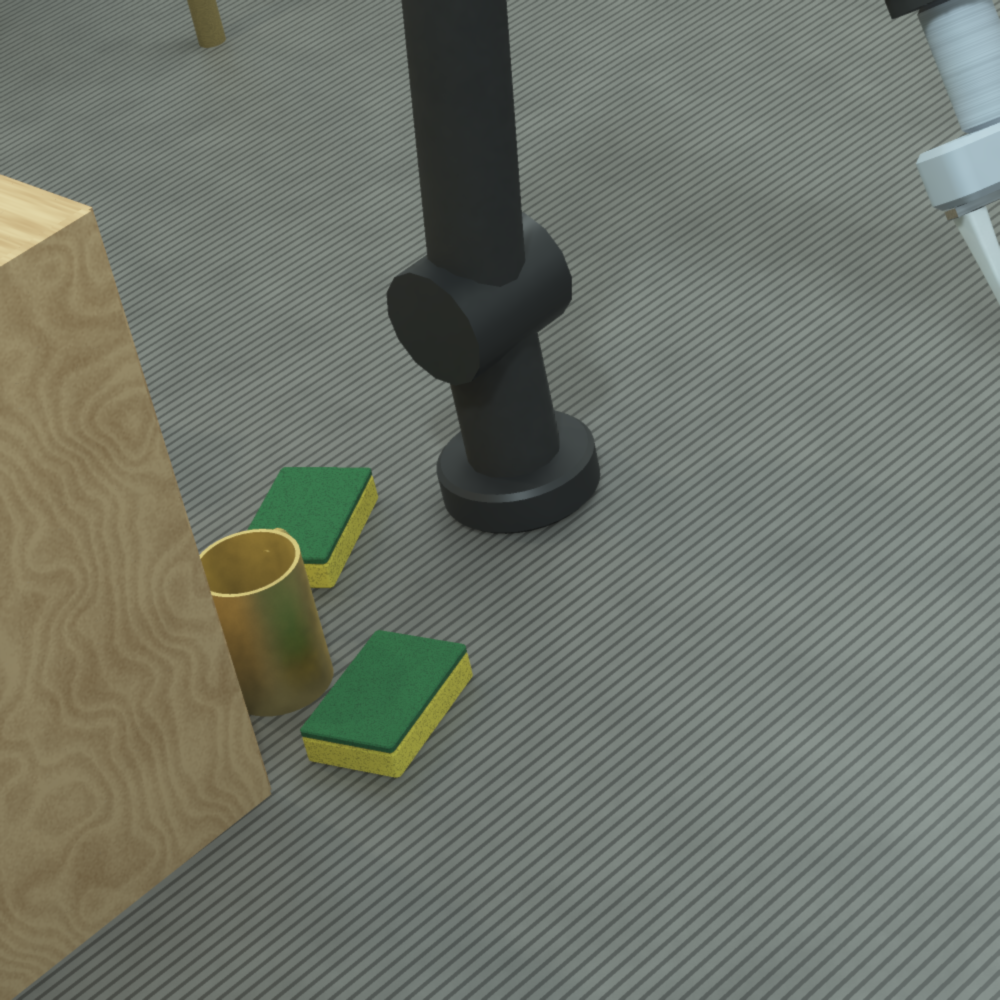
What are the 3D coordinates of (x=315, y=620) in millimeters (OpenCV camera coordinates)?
(-125, 82, 1876)

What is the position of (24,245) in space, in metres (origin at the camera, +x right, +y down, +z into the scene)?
(-0.266, -0.142, 1.549)

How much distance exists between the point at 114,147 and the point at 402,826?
3.540 ft

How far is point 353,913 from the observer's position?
5.607ft

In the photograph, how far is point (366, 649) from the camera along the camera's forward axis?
6.166 feet

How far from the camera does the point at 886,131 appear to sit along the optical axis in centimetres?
239.1

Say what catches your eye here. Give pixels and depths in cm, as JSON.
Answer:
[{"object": "mug", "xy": [268, 620], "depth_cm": 184.0}]

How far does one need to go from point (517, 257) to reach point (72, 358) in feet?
1.381

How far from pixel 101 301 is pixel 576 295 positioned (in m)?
0.733

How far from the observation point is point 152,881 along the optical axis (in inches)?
69.35

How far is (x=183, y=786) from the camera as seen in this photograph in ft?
5.763

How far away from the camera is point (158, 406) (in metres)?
2.243

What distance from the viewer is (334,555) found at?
6.534ft

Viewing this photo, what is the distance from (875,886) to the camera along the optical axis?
1644 millimetres

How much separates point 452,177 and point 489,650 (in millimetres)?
323

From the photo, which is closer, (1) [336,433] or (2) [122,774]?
(2) [122,774]

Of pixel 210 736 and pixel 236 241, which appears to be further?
pixel 236 241
